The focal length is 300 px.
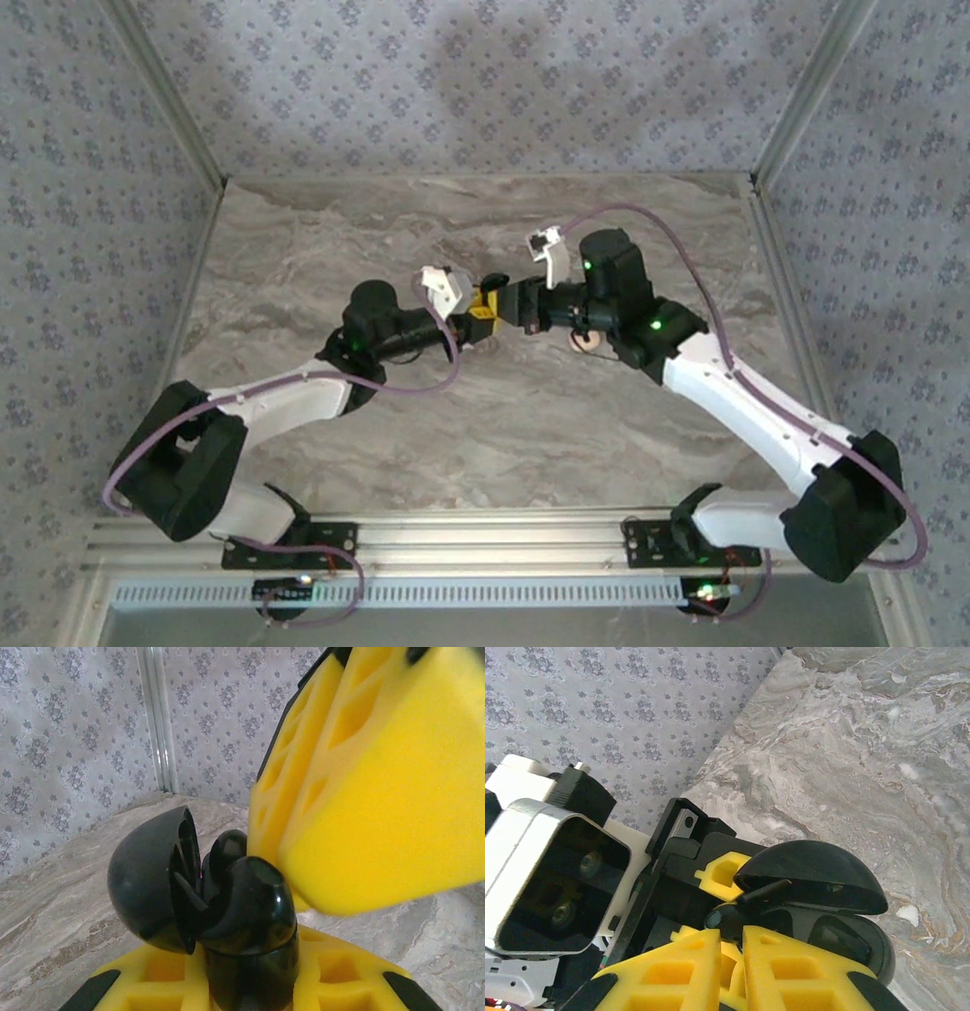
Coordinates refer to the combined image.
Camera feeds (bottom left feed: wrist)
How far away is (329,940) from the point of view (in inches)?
3.10

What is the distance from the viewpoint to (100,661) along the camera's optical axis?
23.23 inches

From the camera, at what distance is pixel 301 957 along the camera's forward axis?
0.07 metres

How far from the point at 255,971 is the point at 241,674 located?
0.68 meters

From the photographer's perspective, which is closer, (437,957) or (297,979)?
(297,979)

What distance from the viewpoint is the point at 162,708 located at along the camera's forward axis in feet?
2.42

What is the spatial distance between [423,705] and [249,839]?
0.04 m

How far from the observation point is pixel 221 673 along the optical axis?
0.65 meters

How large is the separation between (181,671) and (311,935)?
2.441 feet

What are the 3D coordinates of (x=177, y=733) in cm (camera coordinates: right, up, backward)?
(-17.8, 24.8, -77.0)

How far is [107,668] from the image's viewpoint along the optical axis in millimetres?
606

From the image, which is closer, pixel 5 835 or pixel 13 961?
pixel 13 961

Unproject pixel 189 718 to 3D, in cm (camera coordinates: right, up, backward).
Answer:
(-14.0, 27.5, -73.6)

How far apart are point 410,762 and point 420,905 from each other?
1.496 feet

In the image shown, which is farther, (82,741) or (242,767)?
(242,767)

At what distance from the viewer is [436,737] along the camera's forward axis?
0.116ft

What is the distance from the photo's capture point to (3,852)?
48.2 centimetres

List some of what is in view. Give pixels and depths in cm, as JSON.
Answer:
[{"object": "lid", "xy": [144, 882], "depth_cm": 5.9}, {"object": "black charging case", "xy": [250, 943], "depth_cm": 5.5}]
